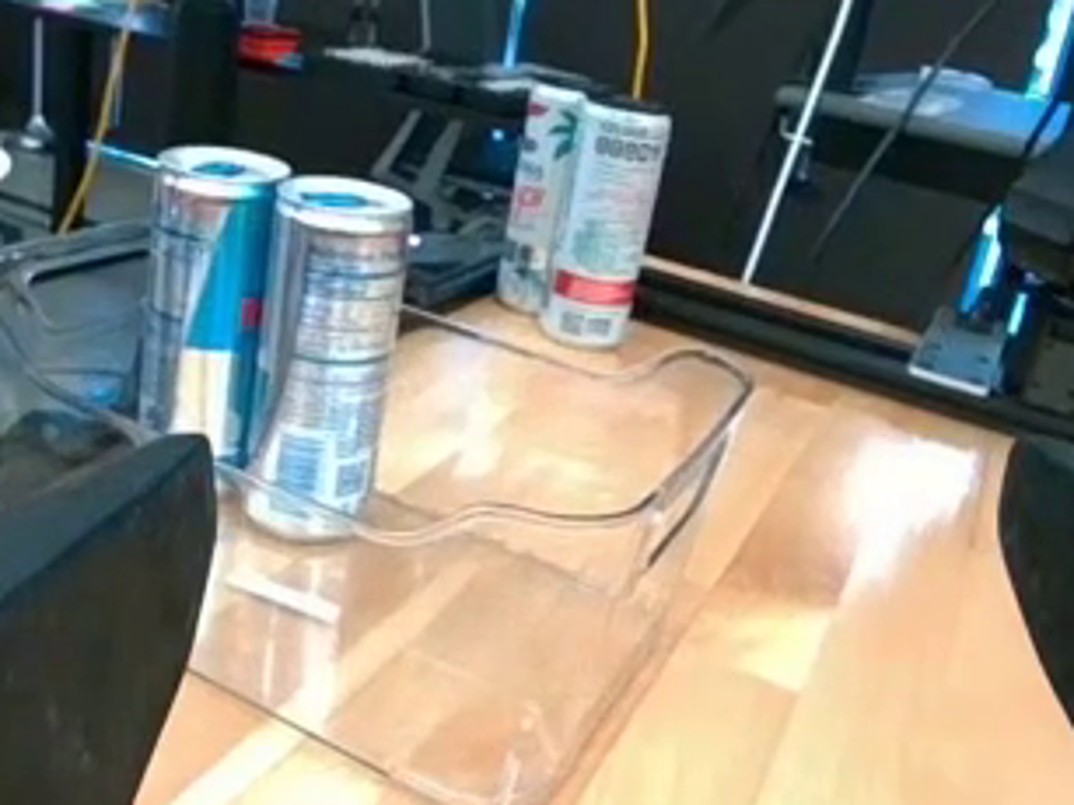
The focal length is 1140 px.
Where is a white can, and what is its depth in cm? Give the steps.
Pixel: (624, 127)
Endpoints: (578, 346), (631, 99)
Size in pixels = sqrt((631 - 578)^2 + (346 - 99)^2) = 253 px
Actual size ≈ 15.8 cm
Distance = focal length * actual size / size in pixels = 1140 * 15.8 / 253 = 71.2 cm
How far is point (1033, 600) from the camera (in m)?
0.100
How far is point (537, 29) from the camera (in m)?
2.859
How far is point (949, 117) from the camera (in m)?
1.070
